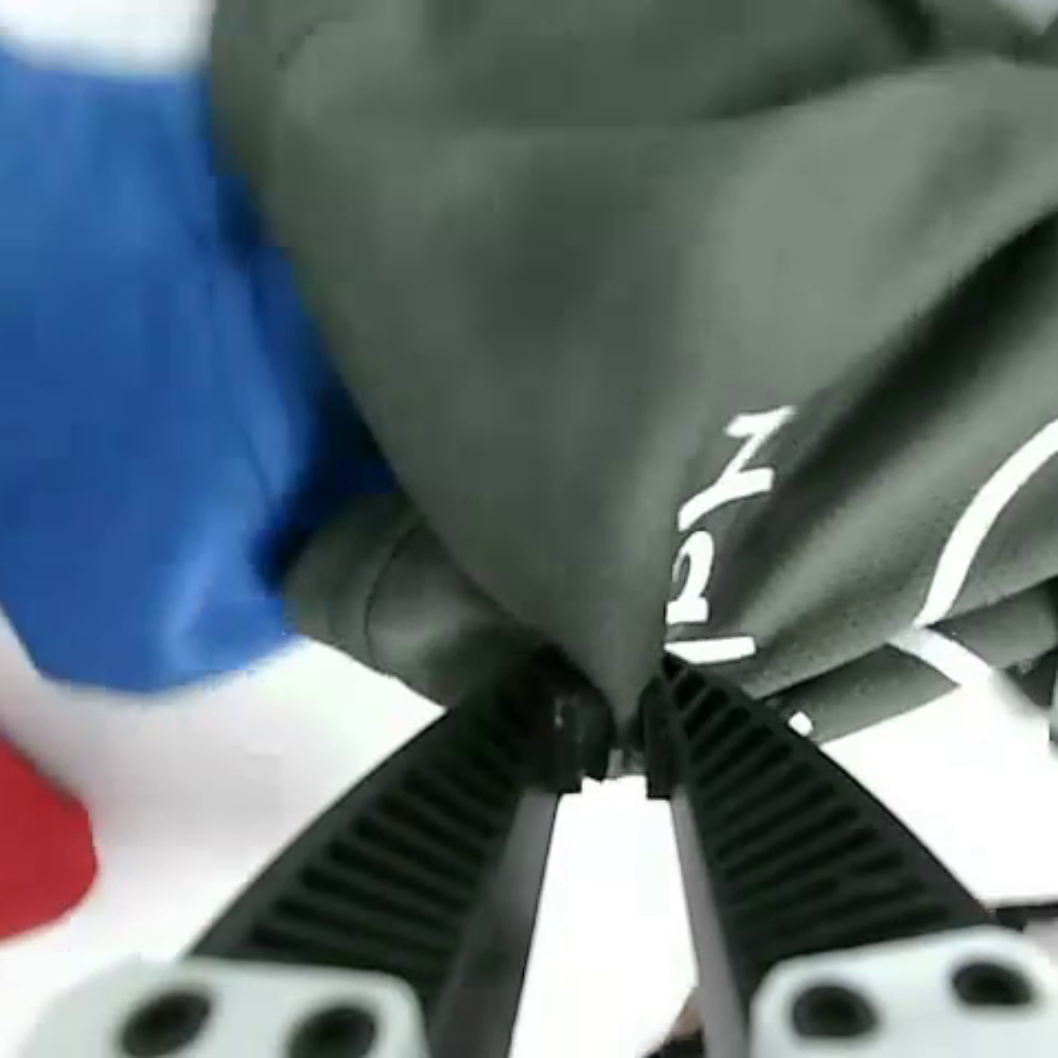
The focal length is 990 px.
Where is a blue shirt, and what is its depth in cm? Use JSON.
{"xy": [98, 373], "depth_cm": 12.8}
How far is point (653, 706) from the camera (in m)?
0.122
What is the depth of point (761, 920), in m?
0.085
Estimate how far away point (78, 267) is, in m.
0.124
